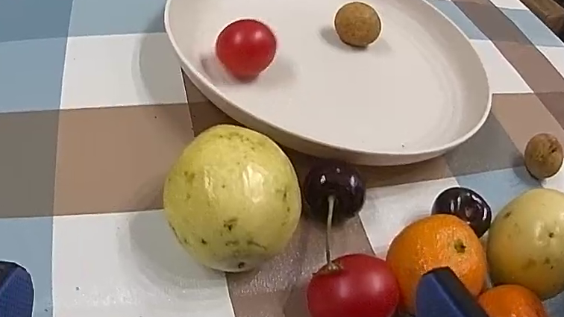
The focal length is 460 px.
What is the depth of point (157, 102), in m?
0.234
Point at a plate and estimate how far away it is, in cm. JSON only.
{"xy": [406, 99], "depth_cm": 25.6}
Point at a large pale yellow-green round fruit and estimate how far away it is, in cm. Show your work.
Position in the image: (233, 196)
Edge pixels: (192, 142), (273, 255)
Span in the image = √((273 − 192)² + (255 − 142)²) = 139 px
Real span ≈ 4.7 cm
Distance from the camera = focal length × real span / span in the image = 460 × 4.7 / 139 = 15.6 cm
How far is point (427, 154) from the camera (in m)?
0.193
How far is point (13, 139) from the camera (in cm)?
20.5
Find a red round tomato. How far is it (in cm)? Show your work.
Position in the image: (245, 45)
Edge pixels: (226, 67), (267, 26)
Span in the image = √((267 − 226)² + (67 − 26)²) = 58 px
Real span ≈ 3.0 cm
Distance from the camera = focal length × real span / span in the image = 460 × 3.0 / 58 = 23.8 cm
